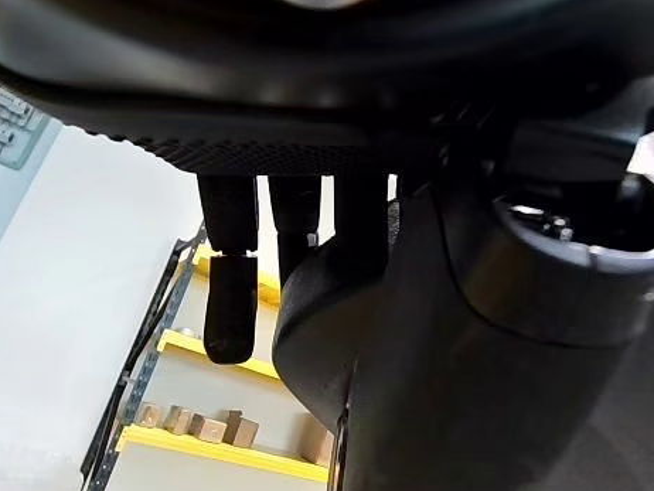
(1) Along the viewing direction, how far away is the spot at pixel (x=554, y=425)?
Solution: 2.9in
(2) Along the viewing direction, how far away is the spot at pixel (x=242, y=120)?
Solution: 2.6in
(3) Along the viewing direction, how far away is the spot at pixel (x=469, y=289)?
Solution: 2.6in
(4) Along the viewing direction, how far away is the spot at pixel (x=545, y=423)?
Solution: 2.9in
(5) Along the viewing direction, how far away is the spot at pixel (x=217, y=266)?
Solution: 6.3in
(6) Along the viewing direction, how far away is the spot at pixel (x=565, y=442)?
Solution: 3.0in
